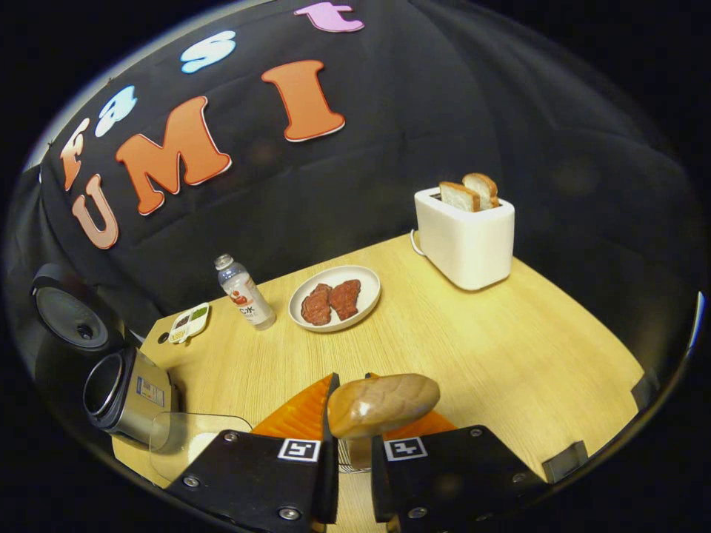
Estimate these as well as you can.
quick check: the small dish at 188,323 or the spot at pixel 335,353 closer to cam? The spot at pixel 335,353, by the look of it.
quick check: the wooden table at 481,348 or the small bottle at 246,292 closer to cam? The wooden table, by the look of it.
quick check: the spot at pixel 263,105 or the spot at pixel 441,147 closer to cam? The spot at pixel 263,105, by the look of it.
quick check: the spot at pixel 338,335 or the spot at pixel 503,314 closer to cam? The spot at pixel 503,314, by the look of it.
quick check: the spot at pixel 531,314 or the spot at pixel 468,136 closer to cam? The spot at pixel 531,314, by the look of it.
